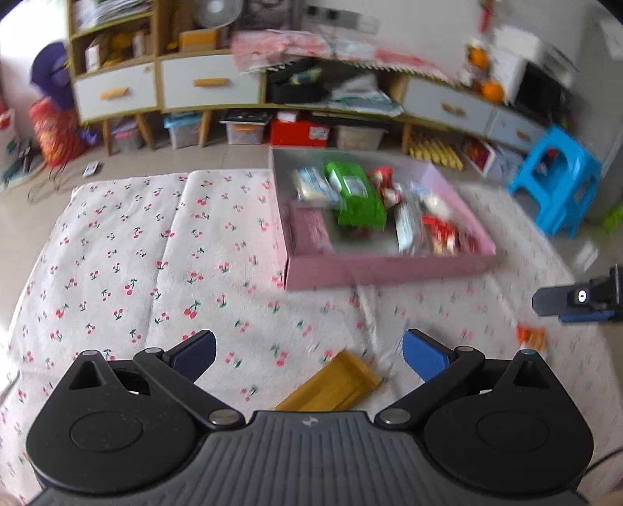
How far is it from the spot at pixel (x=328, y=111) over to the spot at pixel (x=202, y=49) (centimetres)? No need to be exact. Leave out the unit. 53
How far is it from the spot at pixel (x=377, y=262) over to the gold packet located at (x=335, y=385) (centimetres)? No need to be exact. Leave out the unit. 12
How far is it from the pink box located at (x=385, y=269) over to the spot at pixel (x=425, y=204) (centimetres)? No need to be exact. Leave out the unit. 15
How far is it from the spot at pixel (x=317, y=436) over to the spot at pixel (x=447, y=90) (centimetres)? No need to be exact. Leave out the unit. 128
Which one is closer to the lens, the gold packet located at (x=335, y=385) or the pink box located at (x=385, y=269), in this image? gold packet
